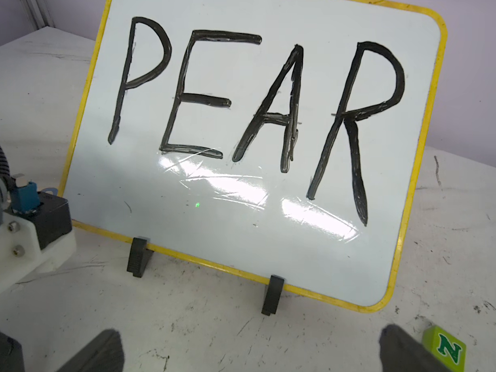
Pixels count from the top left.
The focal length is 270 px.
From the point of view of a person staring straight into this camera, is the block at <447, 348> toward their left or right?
Left
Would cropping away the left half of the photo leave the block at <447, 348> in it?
Yes
